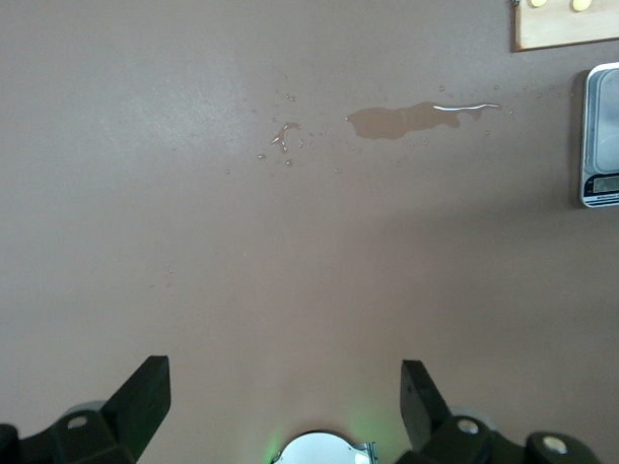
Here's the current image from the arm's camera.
### Estimate the camera's range to the spot at pixel (11, 421). Round it.
0.72 meters

### From where this photo was taken, how far away is the spot at pixel (607, 311)? Round it.
0.66 meters

### What's the depth to the spot at pixel (535, 374)? Round it.
0.69 meters

### Please report the distance between the lens and the spot at pixel (311, 355). Round it.
0.68 meters

